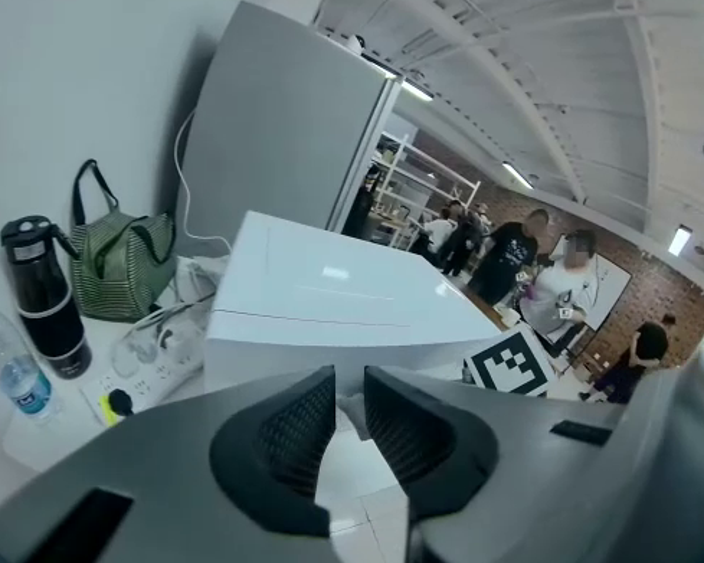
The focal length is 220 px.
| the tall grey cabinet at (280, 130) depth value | 50.5 centimetres. |
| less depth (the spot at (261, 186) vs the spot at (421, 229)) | The spot at (261, 186). |
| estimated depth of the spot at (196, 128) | 41.5 centimetres. |
